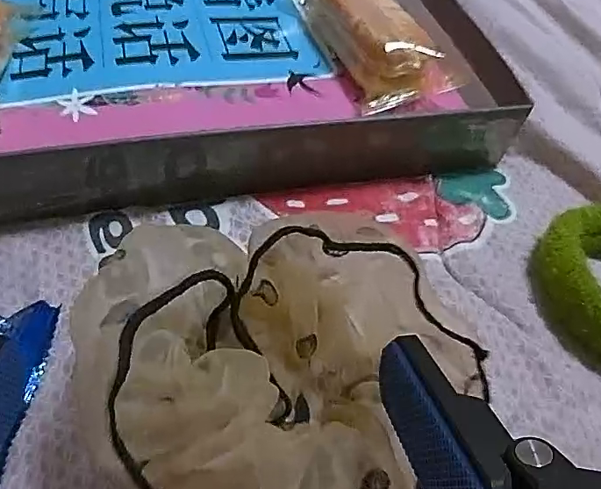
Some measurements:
### Looking at this photo, is the surface at (279, 315) or the surface at (420, 144) farther from where the picture was taken?
[A] the surface at (420, 144)
[B] the surface at (279, 315)
A

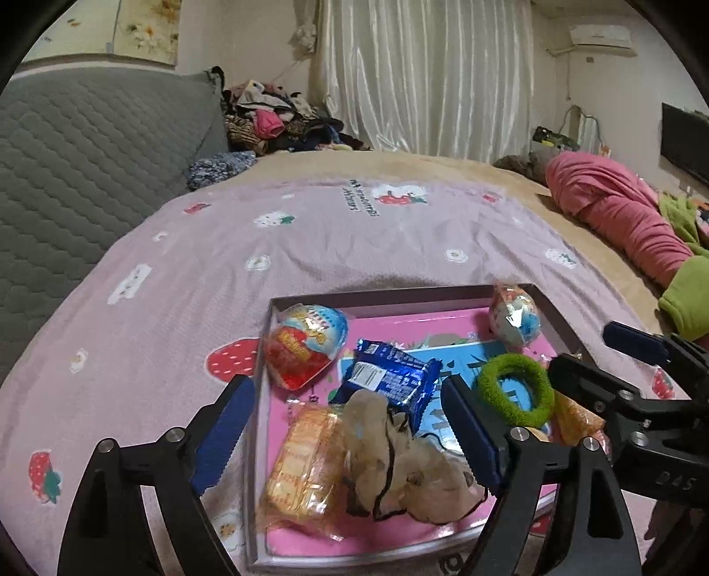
### Looking at this photo, is the surface at (298, 254) or the surface at (244, 306) farther from where the picture was taken?
[A] the surface at (244, 306)
[B] the surface at (298, 254)
B

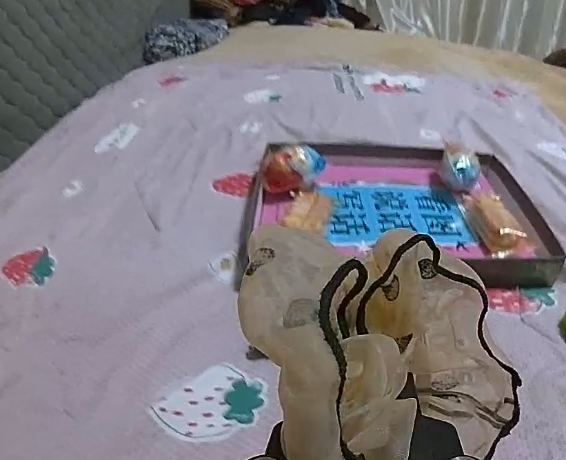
### Looking at this photo, is the surface at (356, 216) or the surface at (104, 334) farther from where the picture was taken?
[A] the surface at (356, 216)
[B] the surface at (104, 334)
A

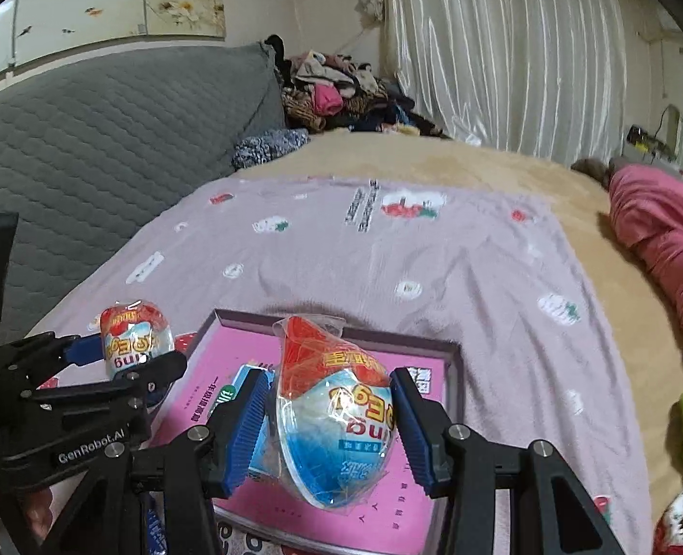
### Looking at this photo, is the surface at (207, 364) or the surface at (399, 529) farther from where the picture was taken?
[A] the surface at (399, 529)
[B] the surface at (207, 364)
B

